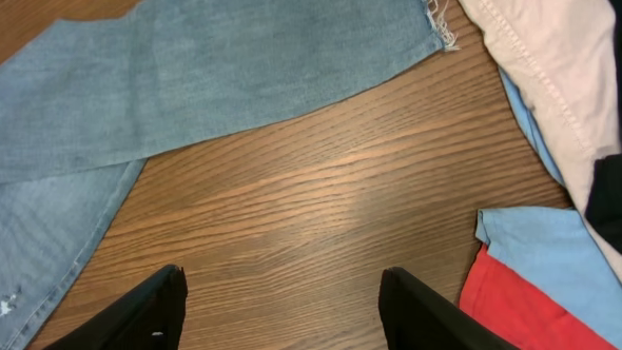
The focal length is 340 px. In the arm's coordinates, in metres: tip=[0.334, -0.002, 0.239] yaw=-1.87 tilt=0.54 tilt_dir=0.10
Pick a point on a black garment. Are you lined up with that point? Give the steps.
Black garment: at (604, 206)
Going straight down, the gripper lands at: (341, 211)
Gap right in the image ~ 0.202 m
Gap up in the image ~ 0.011 m
Image right, in the arm's axes = (cos(yaw), sin(yaw)) = (cos(-1.87), sin(-1.87)) = (-0.295, -0.956)
Image up, in the arm's axes = (-sin(yaw), cos(yaw)) = (0.956, -0.295)
Move = gap right * image right + gap up * image up = 0.202 * (-0.295, -0.956) + 0.011 * (0.956, -0.295) = (-0.049, -0.196) m
Goal = tip + move = (0.334, -0.002) + (-0.049, -0.196) = (0.285, -0.198) m
Distance to move = sqrt((-0.049)**2 + (-0.196)**2) = 0.202 m
Lined up (within 0.02 m)? 0.202 >= 0.02, so no
